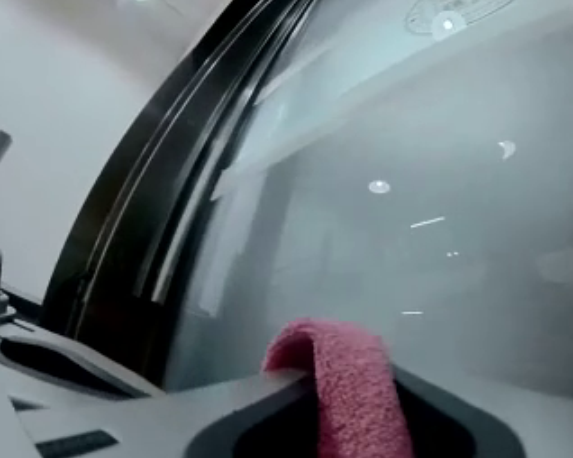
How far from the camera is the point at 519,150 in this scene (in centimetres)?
8.2

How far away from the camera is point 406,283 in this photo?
0.104m

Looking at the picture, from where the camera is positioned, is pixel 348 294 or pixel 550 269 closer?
pixel 550 269

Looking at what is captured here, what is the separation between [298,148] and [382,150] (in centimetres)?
10.1

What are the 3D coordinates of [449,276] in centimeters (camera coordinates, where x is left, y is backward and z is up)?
(-6.1, -8.9, -1.9)

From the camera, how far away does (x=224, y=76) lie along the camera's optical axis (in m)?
0.381

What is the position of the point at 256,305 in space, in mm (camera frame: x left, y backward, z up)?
(21, -185, -51)

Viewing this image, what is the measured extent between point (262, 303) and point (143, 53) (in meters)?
5.761

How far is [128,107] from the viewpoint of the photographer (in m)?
4.097

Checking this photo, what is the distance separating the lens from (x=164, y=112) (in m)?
1.364

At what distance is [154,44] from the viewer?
441.0 centimetres

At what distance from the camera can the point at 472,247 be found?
8.6cm

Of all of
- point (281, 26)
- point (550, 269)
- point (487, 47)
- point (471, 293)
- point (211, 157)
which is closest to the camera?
point (550, 269)

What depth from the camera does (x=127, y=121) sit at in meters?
4.044

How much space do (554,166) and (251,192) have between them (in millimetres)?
244

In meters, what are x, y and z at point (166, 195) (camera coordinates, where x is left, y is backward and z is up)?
(0.136, -0.311, 0.036)

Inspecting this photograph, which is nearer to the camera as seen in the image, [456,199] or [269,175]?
[456,199]

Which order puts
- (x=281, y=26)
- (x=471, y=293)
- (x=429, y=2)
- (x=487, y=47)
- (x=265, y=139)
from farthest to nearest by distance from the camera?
(x=281, y=26) → (x=265, y=139) → (x=429, y=2) → (x=487, y=47) → (x=471, y=293)

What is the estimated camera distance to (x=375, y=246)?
0.125 metres

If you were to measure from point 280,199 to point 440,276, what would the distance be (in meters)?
0.149

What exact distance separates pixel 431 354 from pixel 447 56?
7.01 inches

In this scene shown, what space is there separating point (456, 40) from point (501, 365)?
196mm

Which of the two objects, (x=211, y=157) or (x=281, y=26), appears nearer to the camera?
(x=211, y=157)
